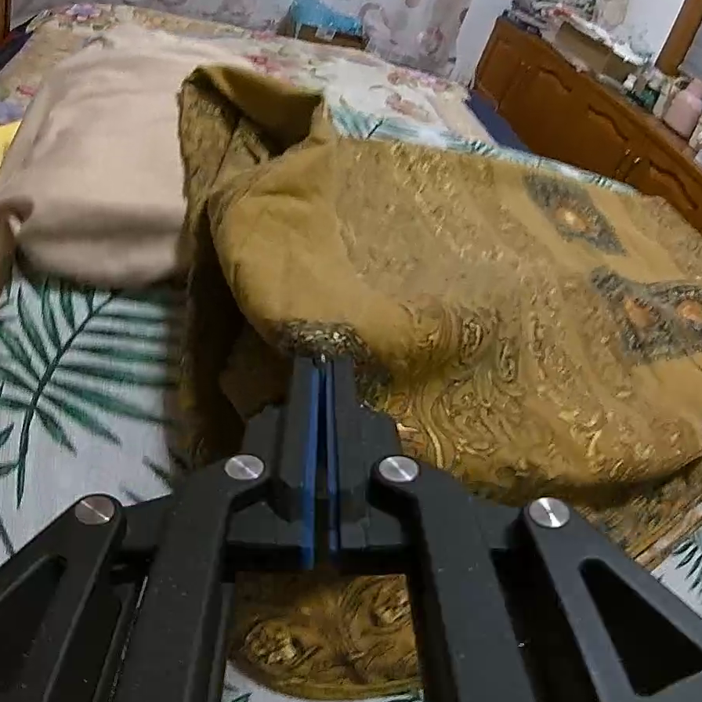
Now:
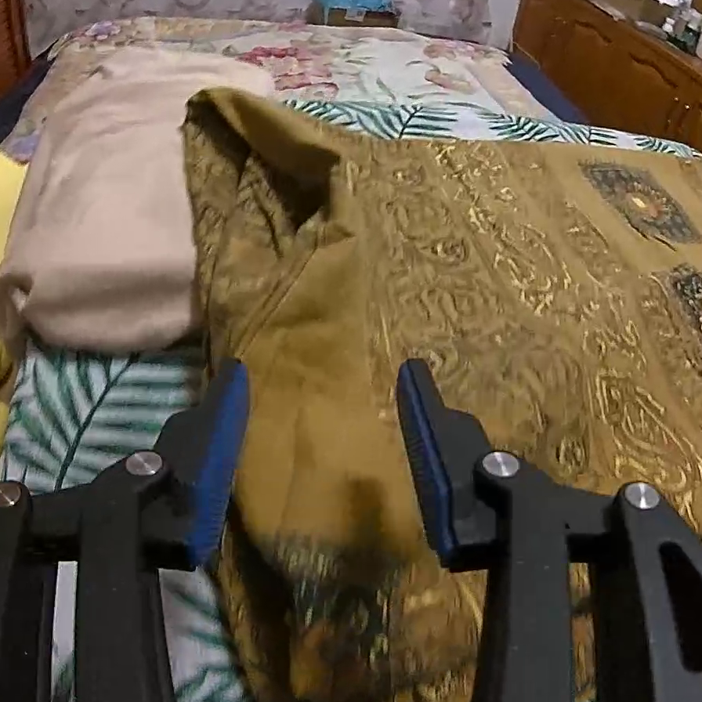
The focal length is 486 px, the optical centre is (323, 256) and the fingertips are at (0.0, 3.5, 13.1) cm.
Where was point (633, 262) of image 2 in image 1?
[557, 258]
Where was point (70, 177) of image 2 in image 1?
[68, 129]
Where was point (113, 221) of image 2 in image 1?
[108, 169]
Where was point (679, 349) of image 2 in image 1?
[597, 324]
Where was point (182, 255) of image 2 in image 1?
[172, 205]
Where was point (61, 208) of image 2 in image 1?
[58, 154]
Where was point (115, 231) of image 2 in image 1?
[110, 177]
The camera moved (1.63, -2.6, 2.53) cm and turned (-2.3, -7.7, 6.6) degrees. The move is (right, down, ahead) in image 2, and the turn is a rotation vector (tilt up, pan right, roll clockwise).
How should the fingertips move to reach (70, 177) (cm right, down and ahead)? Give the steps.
Match in image 1: (68, 129)
Lens distortion: too large to triangulate
Estimated depth ~ 24.0 cm
Right of the camera ~ -14.0 cm
Down from the camera ~ -4.4 cm
Offset = (right, down, depth) - fingertips = (-14.0, -4.4, 24.0) - (0.0, 3.5, 13.1) = (-14.0, -7.9, 10.9) cm
Between the fingers? no
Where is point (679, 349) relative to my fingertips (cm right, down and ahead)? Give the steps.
Match in image 1: (597, 324)
Lens distortion: too large to triangulate
Estimated depth ~ 21.4 cm
Right of the camera ~ 19.9 cm
Down from the camera ~ 5.1 cm
Offset = (right, down, depth) - fingertips = (19.9, 5.1, 21.4) - (0.0, 3.5, 13.1) = (19.9, 1.6, 8.3) cm
Between the fingers? no
